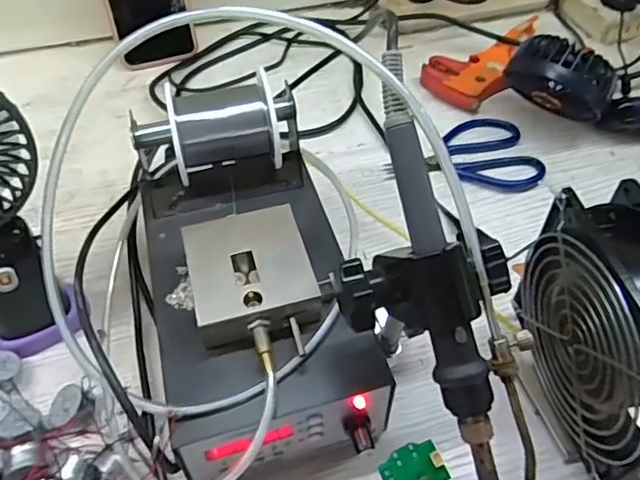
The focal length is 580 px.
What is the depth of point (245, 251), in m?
0.279
